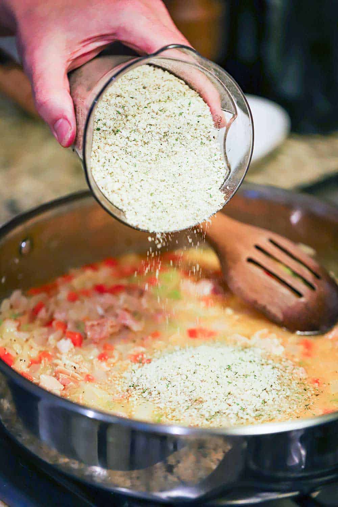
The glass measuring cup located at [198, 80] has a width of 3.9 inches.
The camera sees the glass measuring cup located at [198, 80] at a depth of 18.7 inches.
